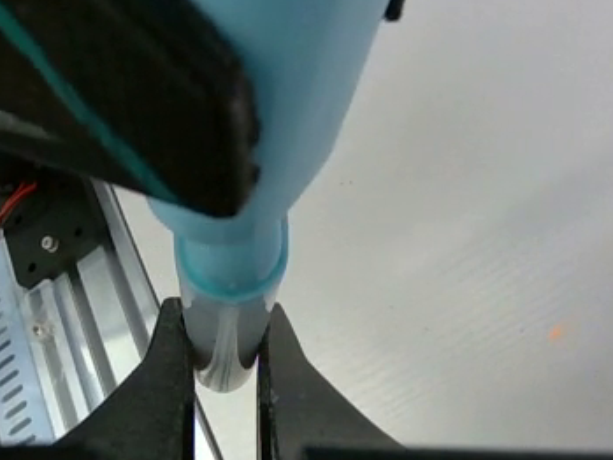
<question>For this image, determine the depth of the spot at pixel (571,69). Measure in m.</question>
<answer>Estimated at 0.335 metres.</answer>
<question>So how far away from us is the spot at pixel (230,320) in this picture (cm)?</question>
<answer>Somewhere near 10.6 centimetres.</answer>
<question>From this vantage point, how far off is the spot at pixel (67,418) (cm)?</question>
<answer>Somewhere near 38.2 centimetres.</answer>
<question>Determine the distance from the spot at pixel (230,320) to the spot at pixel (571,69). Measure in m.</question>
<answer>Somewhere around 0.282 metres.</answer>
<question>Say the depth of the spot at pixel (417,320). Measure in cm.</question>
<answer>The camera is 32.5 centimetres from the spot at pixel (417,320).</answer>
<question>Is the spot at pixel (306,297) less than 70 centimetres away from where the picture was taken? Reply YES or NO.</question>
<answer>YES</answer>
